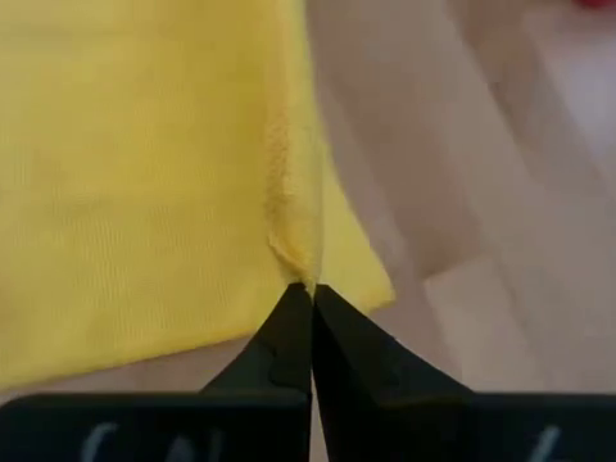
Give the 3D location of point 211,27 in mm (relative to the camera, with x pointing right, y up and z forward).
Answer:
(-51, 107, 216)

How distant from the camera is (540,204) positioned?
0.251 m

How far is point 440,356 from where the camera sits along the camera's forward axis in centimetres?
22.1

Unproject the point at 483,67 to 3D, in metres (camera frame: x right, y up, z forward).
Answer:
(0.105, 0.099, 0.259)

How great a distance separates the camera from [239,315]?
0.633ft

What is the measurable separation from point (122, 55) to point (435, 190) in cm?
18.0

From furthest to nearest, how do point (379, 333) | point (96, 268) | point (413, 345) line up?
point (413, 345)
point (96, 268)
point (379, 333)

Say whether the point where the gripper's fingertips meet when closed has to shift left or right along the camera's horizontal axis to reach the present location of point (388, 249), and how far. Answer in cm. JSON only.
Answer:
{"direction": "right", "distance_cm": 3.9}

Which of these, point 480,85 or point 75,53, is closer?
point 75,53

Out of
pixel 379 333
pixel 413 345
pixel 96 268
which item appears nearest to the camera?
pixel 379 333

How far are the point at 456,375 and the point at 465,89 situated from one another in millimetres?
163

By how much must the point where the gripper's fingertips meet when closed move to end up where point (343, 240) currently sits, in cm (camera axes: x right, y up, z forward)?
(1.5, 1.4, 10.7)

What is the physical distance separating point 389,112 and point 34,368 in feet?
0.716

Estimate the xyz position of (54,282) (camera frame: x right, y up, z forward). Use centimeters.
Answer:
(-11.3, -2.3, 17.7)

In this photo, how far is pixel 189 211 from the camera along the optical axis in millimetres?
196

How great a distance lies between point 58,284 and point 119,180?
55 millimetres

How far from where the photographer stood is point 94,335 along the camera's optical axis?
178 millimetres

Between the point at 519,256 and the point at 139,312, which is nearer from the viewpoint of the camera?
the point at 139,312

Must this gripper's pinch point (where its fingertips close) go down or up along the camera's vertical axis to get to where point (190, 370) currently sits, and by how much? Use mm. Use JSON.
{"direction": "down", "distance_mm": 46}

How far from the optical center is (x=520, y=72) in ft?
0.868

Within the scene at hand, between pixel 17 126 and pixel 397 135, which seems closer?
pixel 17 126

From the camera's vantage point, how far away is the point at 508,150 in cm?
25.2

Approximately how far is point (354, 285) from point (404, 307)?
0.030 meters

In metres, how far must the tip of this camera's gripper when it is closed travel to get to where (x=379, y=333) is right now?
0.036

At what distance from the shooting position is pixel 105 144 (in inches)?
7.60

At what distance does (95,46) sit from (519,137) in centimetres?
24.1

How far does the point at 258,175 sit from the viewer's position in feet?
0.678
